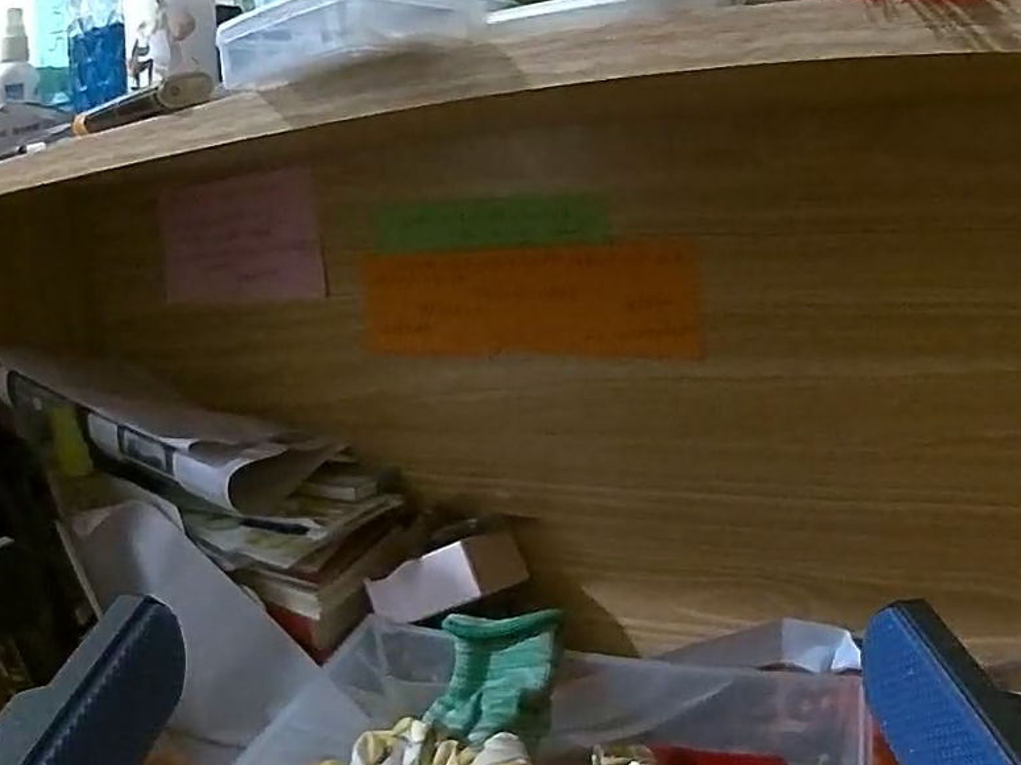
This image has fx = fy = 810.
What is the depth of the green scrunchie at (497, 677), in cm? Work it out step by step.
Physical size ≈ 4.7 cm
Edges: (452, 662), (552, 683)
Size in the image = √((552 - 452)² + (683 - 662)²) = 102 px
Distance from the camera = focal length × physical size / size in the image = 810 × 4.7 / 102 = 37.3 cm
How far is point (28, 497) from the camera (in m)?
0.384
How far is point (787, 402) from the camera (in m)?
0.415
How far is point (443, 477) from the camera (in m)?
0.513
